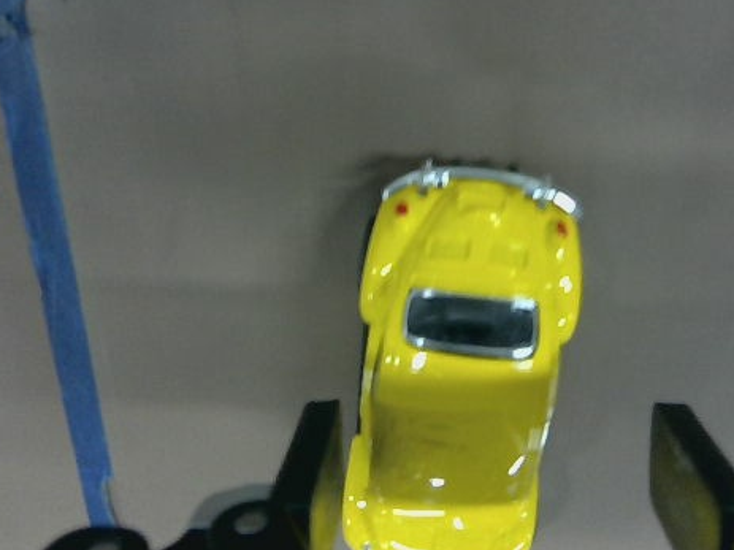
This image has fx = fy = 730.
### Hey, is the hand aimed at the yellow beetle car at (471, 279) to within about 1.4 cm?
No

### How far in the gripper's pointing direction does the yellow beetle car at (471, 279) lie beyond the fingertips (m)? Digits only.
0.010

